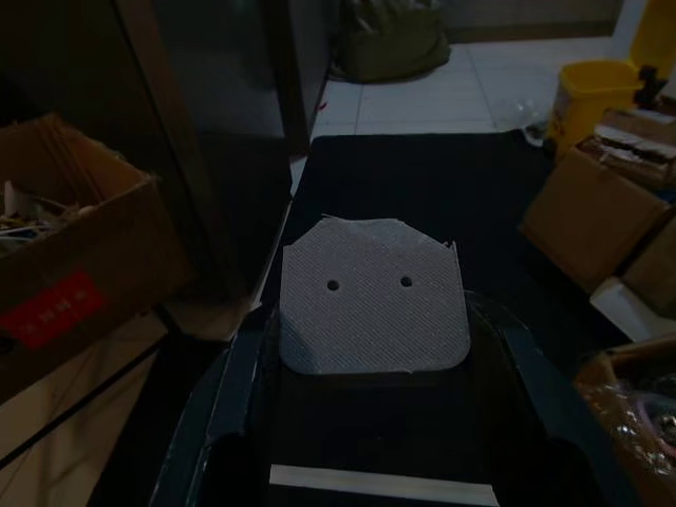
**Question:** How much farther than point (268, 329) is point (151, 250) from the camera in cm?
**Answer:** Approximately 48.2 centimetres.

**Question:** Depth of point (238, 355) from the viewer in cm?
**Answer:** Close to 8.0 centimetres.

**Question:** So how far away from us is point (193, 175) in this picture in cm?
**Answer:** Approximately 84.1 centimetres.

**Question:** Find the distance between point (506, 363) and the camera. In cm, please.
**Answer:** 7.8 centimetres from the camera.

